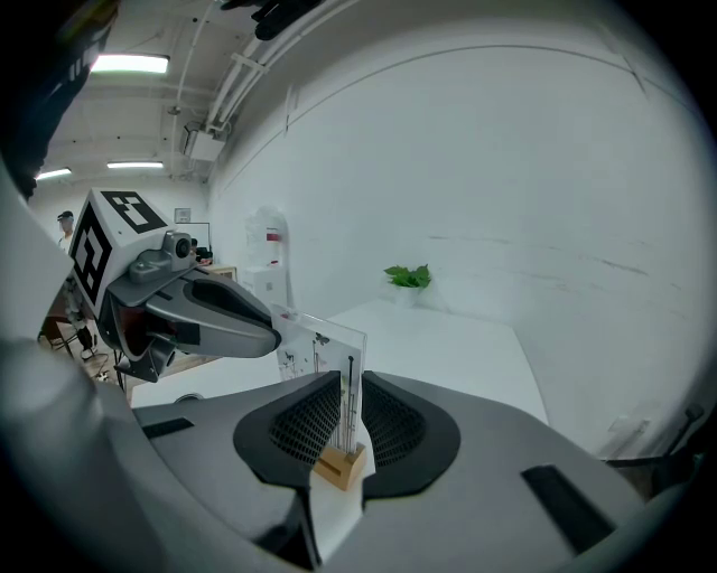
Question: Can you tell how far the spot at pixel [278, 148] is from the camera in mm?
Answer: About 1206 millimetres

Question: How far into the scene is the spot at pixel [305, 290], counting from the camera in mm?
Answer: About 1192 millimetres

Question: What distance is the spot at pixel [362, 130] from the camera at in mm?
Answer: About 738 millimetres

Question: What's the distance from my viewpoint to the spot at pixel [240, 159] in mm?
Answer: About 1775 millimetres

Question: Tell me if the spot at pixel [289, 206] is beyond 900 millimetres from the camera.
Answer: Yep

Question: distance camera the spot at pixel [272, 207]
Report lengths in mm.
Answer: About 1169 millimetres

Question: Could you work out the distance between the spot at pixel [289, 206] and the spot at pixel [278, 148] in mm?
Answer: About 669 millimetres

